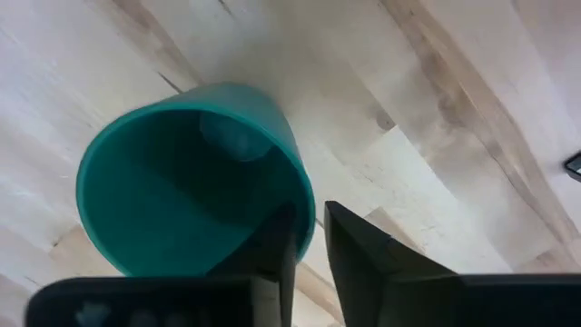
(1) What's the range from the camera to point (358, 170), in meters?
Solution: 0.204 m
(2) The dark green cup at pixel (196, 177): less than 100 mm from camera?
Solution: no
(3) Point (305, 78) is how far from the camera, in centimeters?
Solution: 17.9 cm
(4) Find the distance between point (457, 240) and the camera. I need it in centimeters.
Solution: 23.1 cm
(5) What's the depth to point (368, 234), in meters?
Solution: 0.078 m
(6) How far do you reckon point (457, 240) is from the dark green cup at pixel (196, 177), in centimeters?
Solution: 20.2 cm
